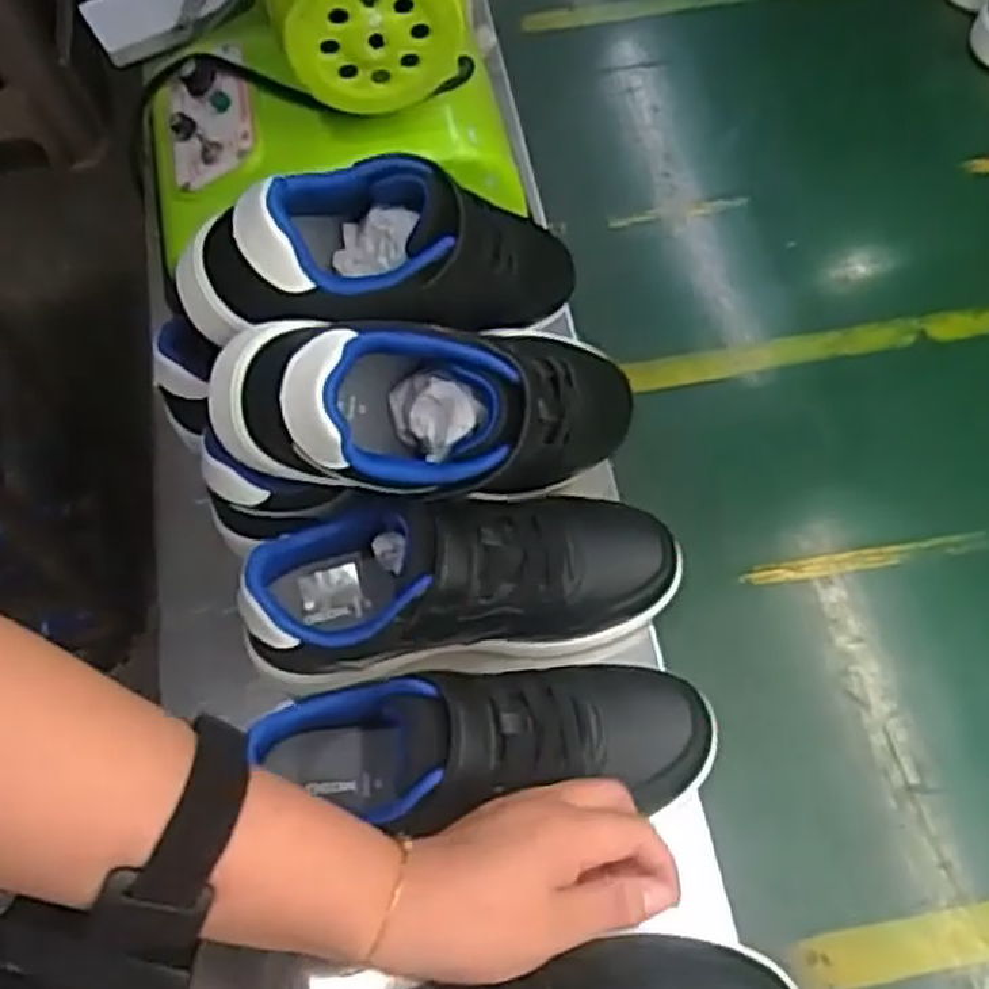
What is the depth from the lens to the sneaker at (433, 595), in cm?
52.0
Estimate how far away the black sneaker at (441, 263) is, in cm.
52.0
